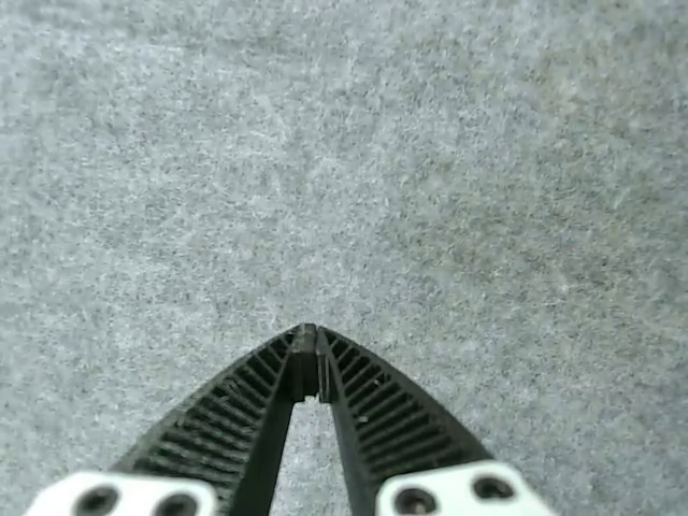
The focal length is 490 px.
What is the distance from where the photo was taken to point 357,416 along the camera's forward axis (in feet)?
0.308

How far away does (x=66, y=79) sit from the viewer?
0.586 feet

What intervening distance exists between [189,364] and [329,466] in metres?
0.066

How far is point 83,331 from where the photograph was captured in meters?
0.191

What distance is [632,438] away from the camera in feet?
0.575

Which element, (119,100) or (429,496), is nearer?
(429,496)

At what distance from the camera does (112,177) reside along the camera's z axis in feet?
0.596

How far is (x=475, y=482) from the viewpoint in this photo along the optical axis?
0.074 meters

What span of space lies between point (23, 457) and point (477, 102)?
22.4 cm

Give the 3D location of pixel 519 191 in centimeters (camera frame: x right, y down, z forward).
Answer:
(6.4, -2.1, 16.8)

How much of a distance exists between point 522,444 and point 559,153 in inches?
4.11

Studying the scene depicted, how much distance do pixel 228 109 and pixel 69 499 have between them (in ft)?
0.443

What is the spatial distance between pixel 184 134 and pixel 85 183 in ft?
0.139

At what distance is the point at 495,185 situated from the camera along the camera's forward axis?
0.552 ft

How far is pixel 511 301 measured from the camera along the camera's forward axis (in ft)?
0.567

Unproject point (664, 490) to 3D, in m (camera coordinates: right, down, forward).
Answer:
(0.120, 0.086, 0.177)

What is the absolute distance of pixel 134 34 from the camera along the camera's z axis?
0.174 m

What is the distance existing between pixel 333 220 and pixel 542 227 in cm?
7.2

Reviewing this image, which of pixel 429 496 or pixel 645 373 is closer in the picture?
pixel 429 496

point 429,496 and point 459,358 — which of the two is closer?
point 429,496

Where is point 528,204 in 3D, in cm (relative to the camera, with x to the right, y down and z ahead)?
(6.7, -1.7, 16.8)
